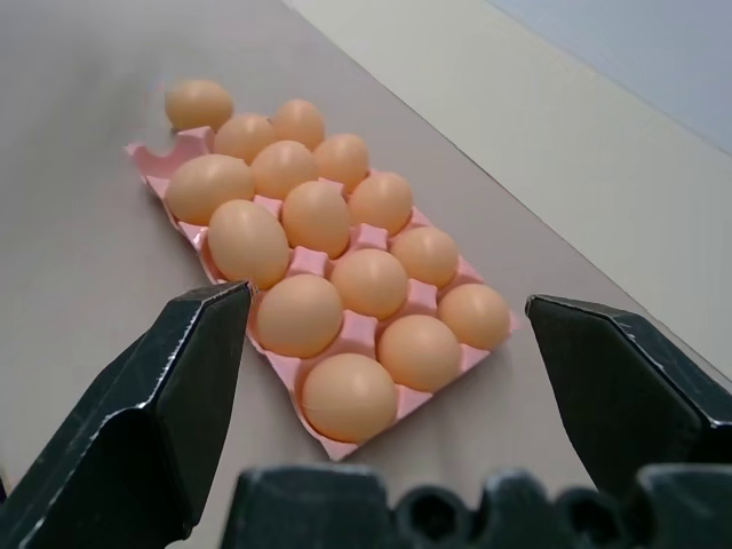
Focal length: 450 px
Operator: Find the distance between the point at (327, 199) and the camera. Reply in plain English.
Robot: Seen from the camera, the point at (327, 199) lies at a depth of 25.7 cm.
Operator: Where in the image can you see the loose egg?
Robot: (199, 103)
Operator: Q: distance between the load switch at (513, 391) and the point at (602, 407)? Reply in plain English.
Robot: I can't find the load switch in this picture.
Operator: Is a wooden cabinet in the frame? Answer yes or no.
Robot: no
